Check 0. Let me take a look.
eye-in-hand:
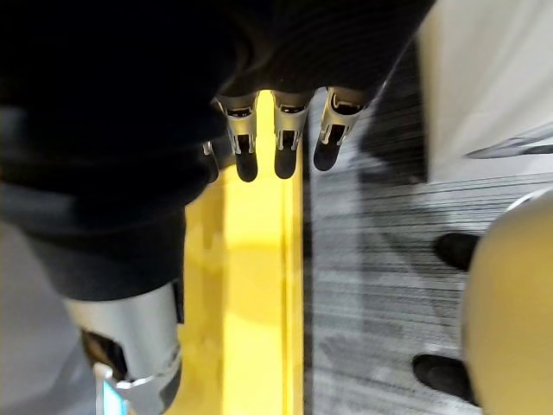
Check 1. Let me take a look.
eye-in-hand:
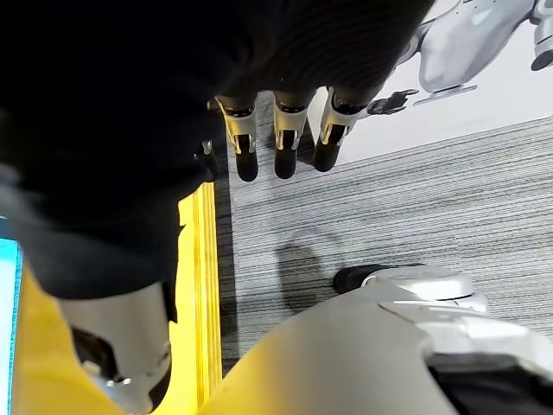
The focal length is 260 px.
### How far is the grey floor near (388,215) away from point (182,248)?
The distance is about 40 cm.

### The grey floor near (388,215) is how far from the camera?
I'd estimate 53 cm.

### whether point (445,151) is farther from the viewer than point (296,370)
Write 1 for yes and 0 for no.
1

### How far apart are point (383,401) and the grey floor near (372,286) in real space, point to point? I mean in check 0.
Somewhere around 23 cm.

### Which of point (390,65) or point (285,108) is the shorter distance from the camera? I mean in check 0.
It looks like point (390,65) is nearer.

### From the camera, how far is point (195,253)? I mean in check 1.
Its depth is about 44 cm.

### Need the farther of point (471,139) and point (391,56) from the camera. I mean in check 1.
Point (471,139) is deeper.

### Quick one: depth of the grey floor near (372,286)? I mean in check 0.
It's roughly 55 cm from the lens.

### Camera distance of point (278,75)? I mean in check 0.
The camera is 6 cm from point (278,75).

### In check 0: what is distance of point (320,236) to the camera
Looks like 61 cm.

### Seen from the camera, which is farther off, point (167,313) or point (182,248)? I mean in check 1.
My answer is point (182,248).

